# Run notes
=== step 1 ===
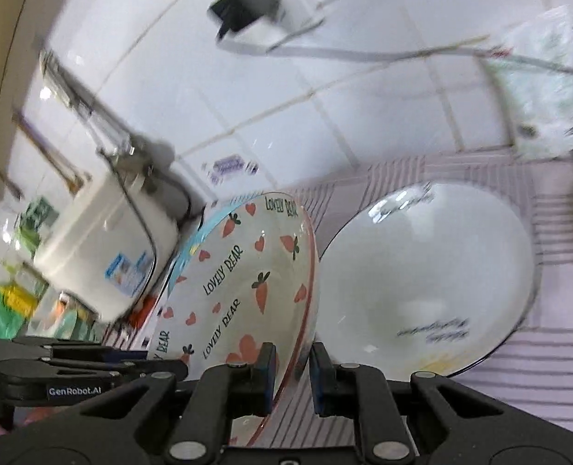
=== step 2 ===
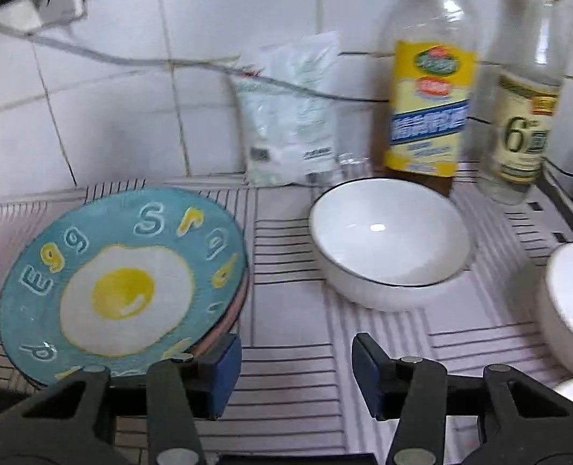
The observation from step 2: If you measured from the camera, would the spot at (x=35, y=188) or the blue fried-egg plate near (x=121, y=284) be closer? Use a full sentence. Of the spot at (x=35, y=188) and the blue fried-egg plate near (x=121, y=284), the shallower in depth is the blue fried-egg plate near (x=121, y=284).
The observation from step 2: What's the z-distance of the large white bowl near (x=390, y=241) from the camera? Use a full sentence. From where the picture was taken, the large white bowl near (x=390, y=241) is about 0.318 m away.
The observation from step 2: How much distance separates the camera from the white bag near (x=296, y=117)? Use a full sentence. Relative to the camera, the white bag near (x=296, y=117) sits at a depth of 0.360 m.
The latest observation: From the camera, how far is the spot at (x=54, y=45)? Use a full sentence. Relative to the camera, the spot at (x=54, y=45) sits at a depth of 0.335 m.
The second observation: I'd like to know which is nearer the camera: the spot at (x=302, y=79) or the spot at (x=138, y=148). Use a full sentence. Of the spot at (x=302, y=79) and the spot at (x=138, y=148), the shallower in depth is the spot at (x=302, y=79).
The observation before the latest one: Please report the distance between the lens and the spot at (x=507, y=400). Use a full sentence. Measured from the camera, the spot at (x=507, y=400) is 0.173 m away.
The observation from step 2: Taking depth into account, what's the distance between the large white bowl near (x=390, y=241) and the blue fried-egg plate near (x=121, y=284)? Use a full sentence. Measured point to point, the large white bowl near (x=390, y=241) and the blue fried-egg plate near (x=121, y=284) are 0.218 m apart.
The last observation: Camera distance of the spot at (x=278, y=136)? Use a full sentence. In camera coordinates, the spot at (x=278, y=136) has a depth of 0.366 m.
